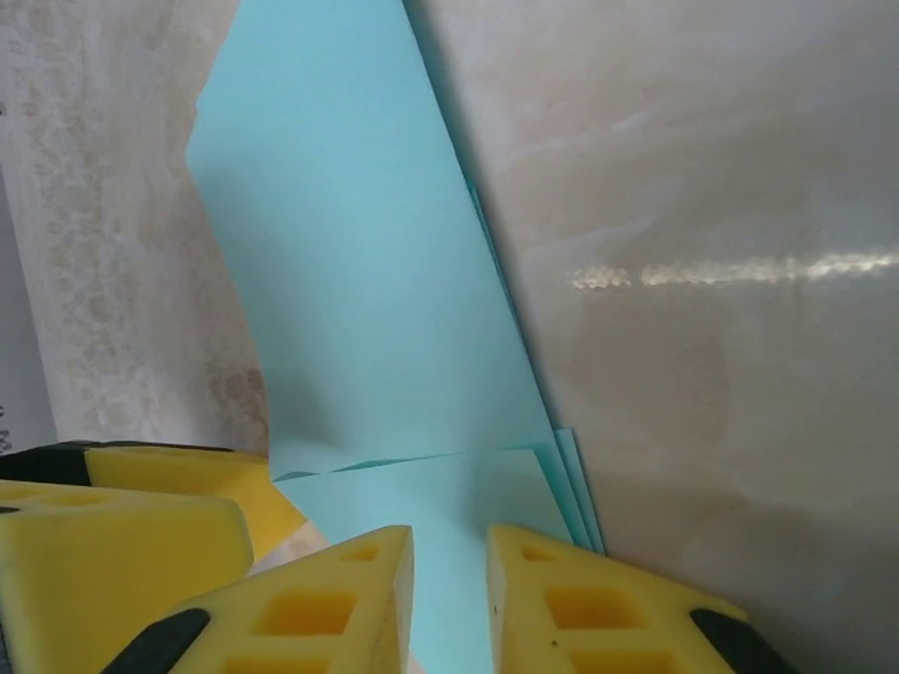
- hand-frame displacement to the paper at column 451, row 497 (m; count right and up and forward as positive): [0.000, 0.001, 0.012]
